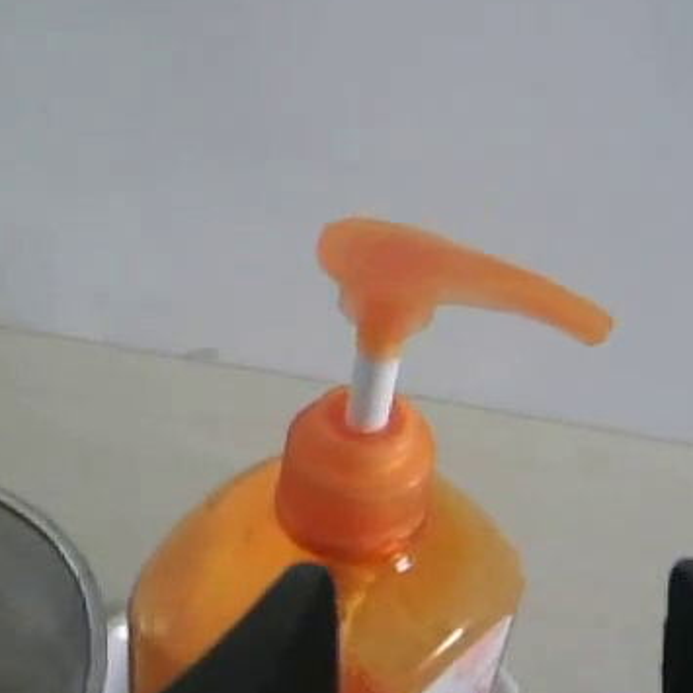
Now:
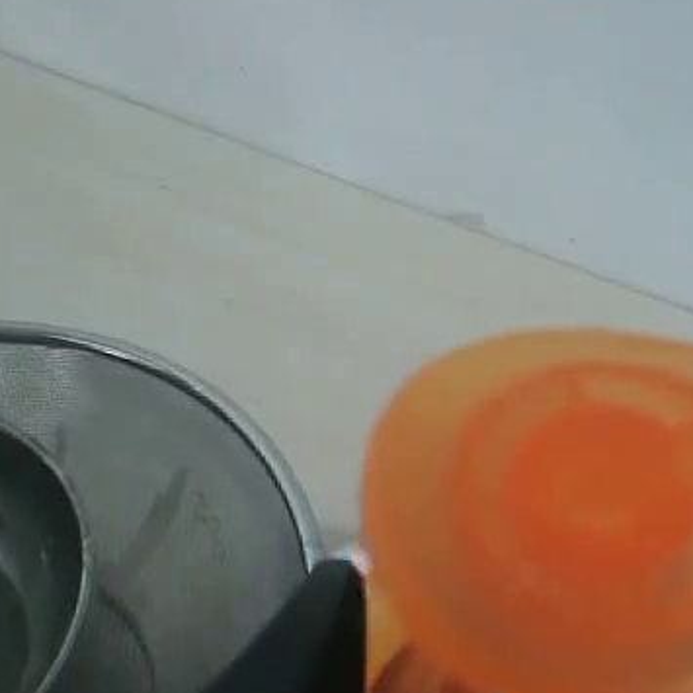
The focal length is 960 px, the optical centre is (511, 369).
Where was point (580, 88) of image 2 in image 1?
[272, 234]
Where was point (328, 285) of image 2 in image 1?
[86, 424]
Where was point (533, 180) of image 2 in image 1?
[252, 313]
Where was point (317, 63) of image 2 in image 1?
[52, 247]
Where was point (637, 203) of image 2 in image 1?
[337, 317]
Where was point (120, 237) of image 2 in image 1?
out of view
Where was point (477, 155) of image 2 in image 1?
[201, 300]
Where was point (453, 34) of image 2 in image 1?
[164, 207]
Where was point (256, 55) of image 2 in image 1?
out of view
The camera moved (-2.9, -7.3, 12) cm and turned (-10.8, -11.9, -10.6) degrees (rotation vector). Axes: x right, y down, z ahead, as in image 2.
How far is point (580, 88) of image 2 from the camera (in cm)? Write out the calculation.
Same point in image 1: (272, 234)
Lens distortion: small
Corrected for the turn = (272, 234) rotated by (10.8, 11.9, 10.6) degrees = (515, 24)
Parallax in x = 515 - 580 = -65 px
Pixels from centre = 515 - 511 = 4 px
Depth = (focal length * move right - pixels from centre * move ahead) / parallax = (960 * (-2.9) - 4 * 12) / (-65) = (-2784 - 48) / (-65) = -2832 / (-65) = 43.6 cm
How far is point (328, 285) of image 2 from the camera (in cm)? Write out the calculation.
Same point in image 1: (86, 424)
Lens distortion: small
Corrected for the turn = (86, 424) rotated by (10.8, 11.9, 10.6) degrees = (316, 187)
Parallax in y = 187 - 285 = -98 px
Pixels from centre = 187 - 369 = -182 px
Depth = (focal length * move down - pixels from centre * move ahead) / parallax = (960 * (-7.3) - (-182) * 12) / (-98) = (-7008 - (-2184)) / (-98) = -4824 / (-98) = 49.2 cm
